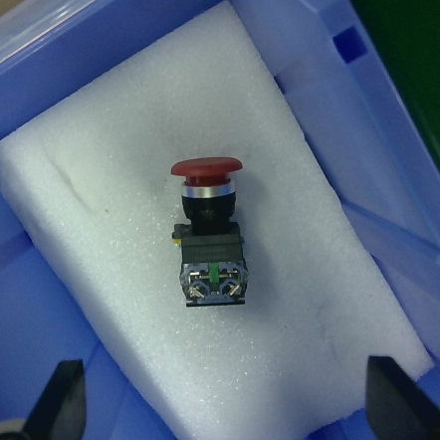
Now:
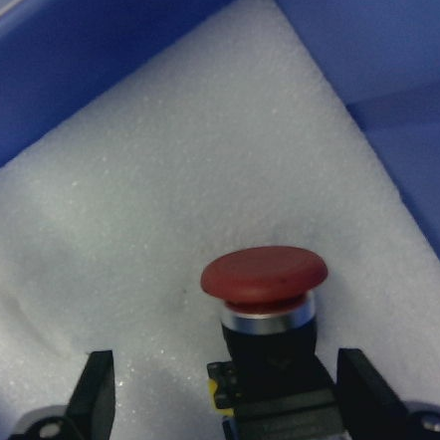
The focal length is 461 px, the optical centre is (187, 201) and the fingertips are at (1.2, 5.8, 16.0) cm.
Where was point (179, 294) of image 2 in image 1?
[162, 181]
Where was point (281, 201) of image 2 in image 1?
[228, 132]
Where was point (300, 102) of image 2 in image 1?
[245, 72]
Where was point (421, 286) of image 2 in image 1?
[314, 195]
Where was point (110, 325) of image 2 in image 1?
[120, 195]
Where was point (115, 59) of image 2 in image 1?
[136, 39]
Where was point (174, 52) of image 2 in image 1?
[172, 37]
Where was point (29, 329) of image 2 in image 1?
[74, 192]
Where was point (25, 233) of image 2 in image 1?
[77, 136]
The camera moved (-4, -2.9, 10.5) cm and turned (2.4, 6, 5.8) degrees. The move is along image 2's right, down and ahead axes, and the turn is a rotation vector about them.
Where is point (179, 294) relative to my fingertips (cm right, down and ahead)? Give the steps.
Match in image 1: (162, 181)
Lens distortion: small
Without the rotation = (162, 181) rotated by (-2.4, -6, -5.8) degrees = (112, 205)
Disparity in y = 205 - 294 = -89 px
Pixels from centre = 205 - 201 = 4 px
Depth = (focal length * move down - pixels from centre * move ahead) / disparity = (461 * (-2.9) - 4 * 10.5) / (-89) = (-1336.9 - 42) / (-89) = -1378.9 / (-89) = 15.5 cm
Right of the camera = (x - centre x) * depth / focal length = (179 - 187) * 15.5 / 461 = -0.3 cm
Down from the camera = (y - centre y) * depth / focal length = (294 - 201) * 15.5 / 461 = 3.1 cm
Offset = (right, down, depth) - fingertips = (-0.3, 3.1, 15.5) - (1.2, 5.8, 16.0) = (-1.5, -2.7, -0.5) cm
Would closing now pinch that exact spot? no
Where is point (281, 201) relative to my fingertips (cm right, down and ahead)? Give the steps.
Match in image 1: (228, 132)
Lens distortion: small
Without the rotation = (228, 132) rotated by (-2.4, -6, -5.8) degrees = (173, 150)
Disparity in x = 173 - 281 = -108 px
Pixels from centre = 173 - 187 = -14 px
Depth = (focal length * move right - pixels from centre * move ahead) / disparity = (461 * (-4) - (-14) * 10.5) / (-108) = (-1844 - (-147)) / (-108) = -1697 / (-108) = 15.7 cm
Right of the camera = (x - centre x) * depth / focal length = (281 - 187) * 15.7 / 461 = 3.2 cm
Down from the camera = (y - centre y) * depth / focal length = (201 - 201) * 15.7 / 461 = 0.0 cm
Offset = (right, down, depth) - fingertips = (3.2, 0.0, 15.7) - (1.2, 5.8, 16.0) = (2.0, -5.8, -0.3) cm
Would closing now pinch that exact spot? no
